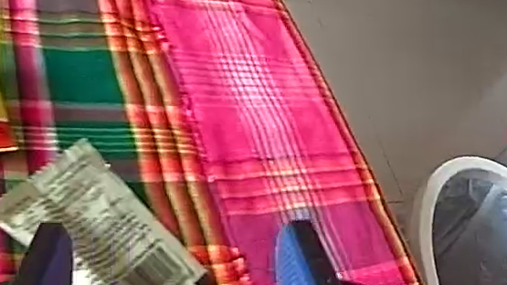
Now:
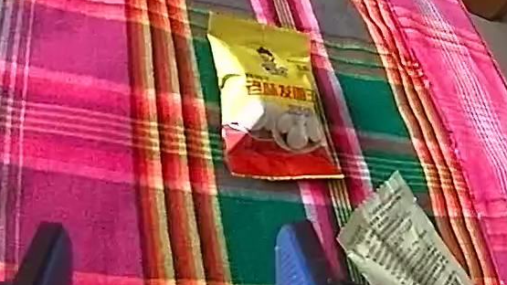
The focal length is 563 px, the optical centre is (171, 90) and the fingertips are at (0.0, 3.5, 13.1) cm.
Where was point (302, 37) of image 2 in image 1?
[5, 19]
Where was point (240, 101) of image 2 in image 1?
out of view
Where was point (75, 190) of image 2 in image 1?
out of view
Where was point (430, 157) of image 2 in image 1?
[147, 121]
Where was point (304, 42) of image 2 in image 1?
[0, 23]
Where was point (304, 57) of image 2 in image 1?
out of view
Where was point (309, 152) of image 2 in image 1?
out of view
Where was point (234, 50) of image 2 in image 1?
out of view
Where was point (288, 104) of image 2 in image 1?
out of view
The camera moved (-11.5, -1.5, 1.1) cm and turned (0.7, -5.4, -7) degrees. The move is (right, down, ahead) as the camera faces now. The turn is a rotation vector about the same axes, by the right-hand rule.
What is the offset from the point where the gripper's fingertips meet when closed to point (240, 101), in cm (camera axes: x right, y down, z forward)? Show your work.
Match in image 1: out of view, so can't triangulate
Estimated depth ≈ 21.5 cm
Right of the camera = (x - centre x) · depth / focal length = (240 - 171) · 21.5 / 563 = 2.6 cm
Down from the camera = (y - centre y) · depth / focal length = (101 - 90) · 21.5 / 563 = 0.4 cm
Offset = (right, down, depth) - fingertips = (2.6, 0.4, 21.5) - (0.0, 3.5, 13.1) = (2.6, -3.1, 8.4) cm
Would the fingertips close on that exact spot? no
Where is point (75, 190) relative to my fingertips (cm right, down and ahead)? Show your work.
Match in image 1: out of view, so can't triangulate
Estimated depth ≈ 17.7 cm
Right of the camera = (x - centre x) · depth / focal length = (75 - 171) · 17.7 / 563 = -3.0 cm
Down from the camera = (y - centre y) · depth / focal length = (190 - 90) · 17.7 / 563 = 3.1 cm
Offset = (right, down, depth) - fingertips = (-3.0, 3.1, 17.7) - (0.0, 3.5, 13.1) = (-3.0, -0.4, 4.6) cm
Would the fingertips close on that exact spot? no
